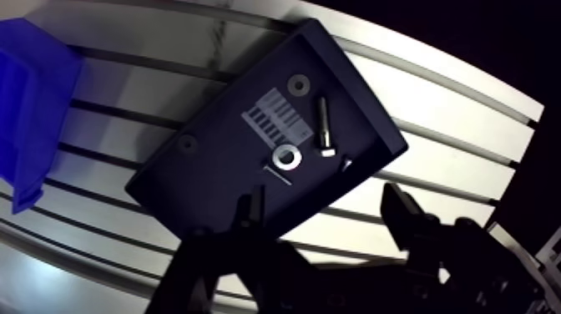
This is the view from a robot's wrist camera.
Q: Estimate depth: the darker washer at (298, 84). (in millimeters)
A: 242mm
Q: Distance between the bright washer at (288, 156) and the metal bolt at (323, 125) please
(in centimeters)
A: 4.2cm
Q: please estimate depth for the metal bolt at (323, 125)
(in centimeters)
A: 24.6cm
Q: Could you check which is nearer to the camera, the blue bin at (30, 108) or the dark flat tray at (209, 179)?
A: the blue bin
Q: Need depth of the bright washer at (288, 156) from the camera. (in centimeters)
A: 26.9cm
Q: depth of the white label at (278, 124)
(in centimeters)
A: 25.6cm
